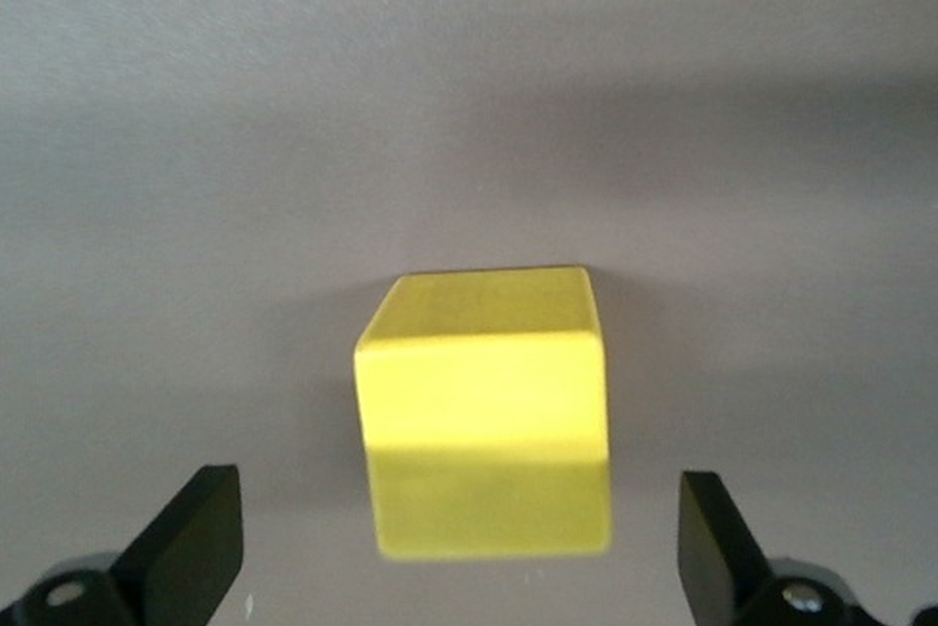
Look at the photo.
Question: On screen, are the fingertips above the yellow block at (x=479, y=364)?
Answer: Nope.

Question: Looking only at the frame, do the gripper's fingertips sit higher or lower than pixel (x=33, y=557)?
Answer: Higher.

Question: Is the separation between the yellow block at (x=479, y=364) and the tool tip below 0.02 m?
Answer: Nope.

